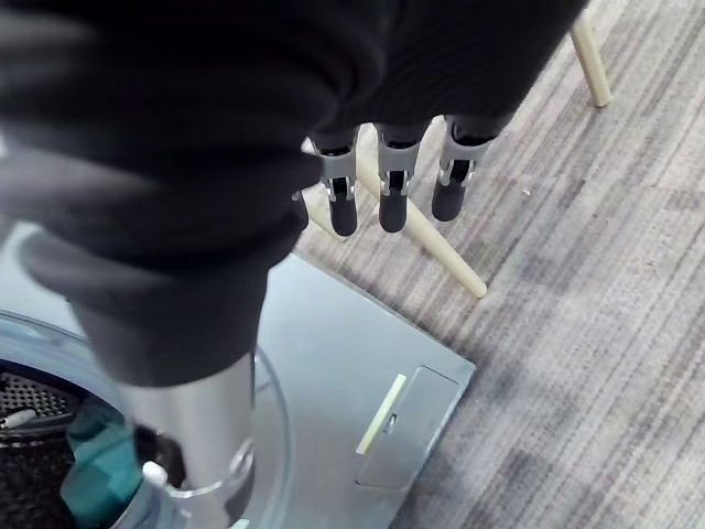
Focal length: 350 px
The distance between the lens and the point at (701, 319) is 354 mm.
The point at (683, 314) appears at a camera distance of 365 mm.
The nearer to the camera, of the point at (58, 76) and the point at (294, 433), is the point at (58, 76).
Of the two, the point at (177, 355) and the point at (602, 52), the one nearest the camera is the point at (177, 355).
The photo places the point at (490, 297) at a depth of 508 mm.
